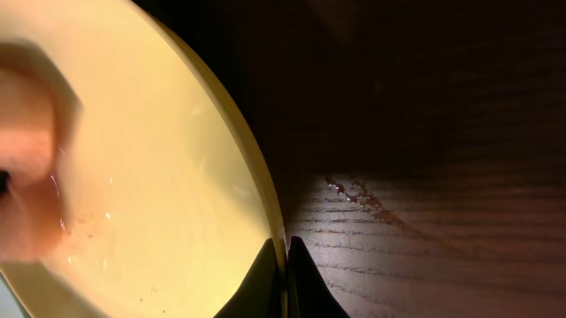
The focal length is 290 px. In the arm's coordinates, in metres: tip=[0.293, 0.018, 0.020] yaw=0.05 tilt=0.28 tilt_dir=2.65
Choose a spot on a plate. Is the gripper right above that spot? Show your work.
Plate: at (170, 198)
Going straight down, the gripper lands at: (295, 225)
Error right in the picture ≈ -0.049 m
Error up in the picture ≈ 0.011 m
Picture right, in the arm's axes = (cos(yaw), sin(yaw)) = (cos(0.05), sin(0.05)) = (0.999, 0.050)
Picture up, in the arm's axes = (-sin(yaw), cos(yaw)) = (-0.050, 0.999)
Move = error right × picture right + error up × picture up = -0.049 × (0.999, 0.050) + 0.011 × (-0.050, 0.999) = (-0.050, 0.009) m
Target = tip + move = (0.293, 0.018) + (-0.050, 0.009) = (0.243, 0.027) m
Distance to move = √((-0.050)² + 0.009²) = 0.051 m
Lined up (within 0.02 m)? 0.051 ≥ 0.02, so no
